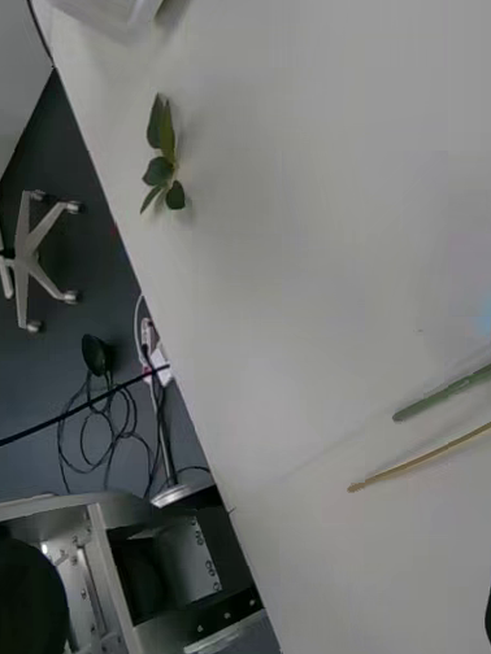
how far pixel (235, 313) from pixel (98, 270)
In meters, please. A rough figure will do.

1.8 m

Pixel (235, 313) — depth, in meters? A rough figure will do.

0.5 m

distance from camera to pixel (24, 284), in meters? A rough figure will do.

2.4 m

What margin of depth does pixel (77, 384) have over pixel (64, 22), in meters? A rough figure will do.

1.5 m

